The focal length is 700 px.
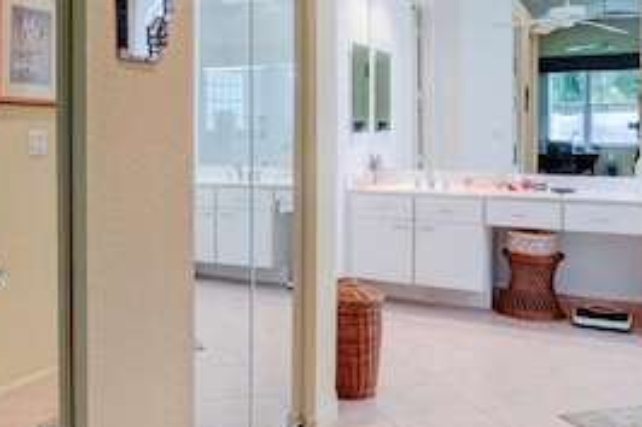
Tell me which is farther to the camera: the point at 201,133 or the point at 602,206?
the point at 602,206

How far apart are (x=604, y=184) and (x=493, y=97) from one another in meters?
0.90

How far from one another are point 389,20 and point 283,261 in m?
3.08

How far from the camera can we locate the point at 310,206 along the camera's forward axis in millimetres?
3039

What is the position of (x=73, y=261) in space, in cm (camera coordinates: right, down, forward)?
(-64, 13, 174)

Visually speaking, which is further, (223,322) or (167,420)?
(223,322)

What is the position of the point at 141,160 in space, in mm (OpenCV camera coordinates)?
(-508, -148, 1916)

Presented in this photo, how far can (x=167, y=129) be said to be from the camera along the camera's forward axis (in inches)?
79.6

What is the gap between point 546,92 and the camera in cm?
517

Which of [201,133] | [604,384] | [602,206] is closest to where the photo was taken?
[201,133]

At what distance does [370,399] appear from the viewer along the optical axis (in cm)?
368

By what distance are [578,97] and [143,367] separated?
3.99 m

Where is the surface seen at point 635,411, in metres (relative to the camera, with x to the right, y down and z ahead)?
(1.38, 0.88, 3.78)

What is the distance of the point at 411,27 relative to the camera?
5534mm

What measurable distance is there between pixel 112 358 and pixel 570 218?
151 inches

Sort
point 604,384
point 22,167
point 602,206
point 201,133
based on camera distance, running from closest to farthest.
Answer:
point 22,167, point 201,133, point 604,384, point 602,206

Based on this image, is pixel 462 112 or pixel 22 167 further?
pixel 462 112

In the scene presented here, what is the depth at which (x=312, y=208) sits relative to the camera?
9.97 ft

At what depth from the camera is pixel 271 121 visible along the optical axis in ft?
9.95

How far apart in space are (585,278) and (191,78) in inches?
159

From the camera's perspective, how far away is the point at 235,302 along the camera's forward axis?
2.95 m

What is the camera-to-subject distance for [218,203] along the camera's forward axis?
3056mm

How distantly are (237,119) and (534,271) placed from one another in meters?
2.99
